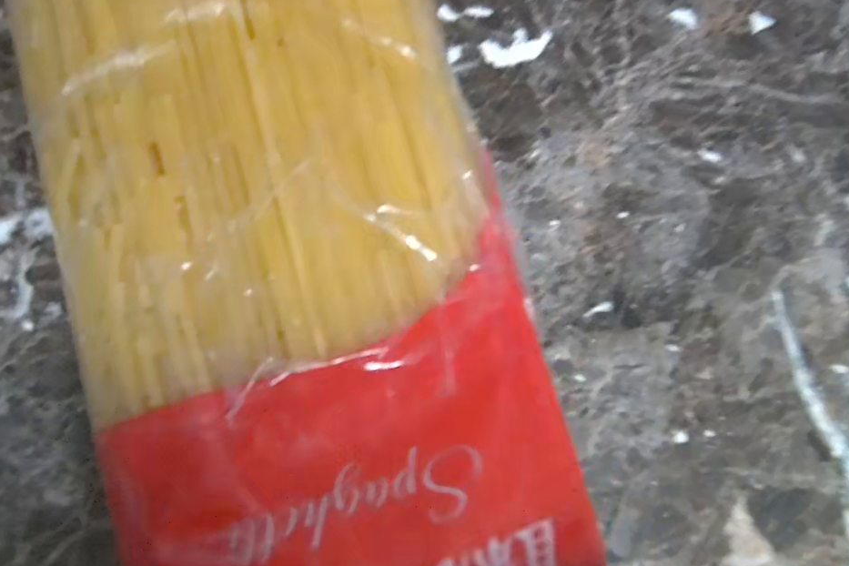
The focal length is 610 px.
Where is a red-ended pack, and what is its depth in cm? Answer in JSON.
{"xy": [358, 521], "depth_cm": 8.5}
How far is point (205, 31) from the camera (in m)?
0.101
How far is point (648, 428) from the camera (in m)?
0.145
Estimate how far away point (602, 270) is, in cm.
15.1
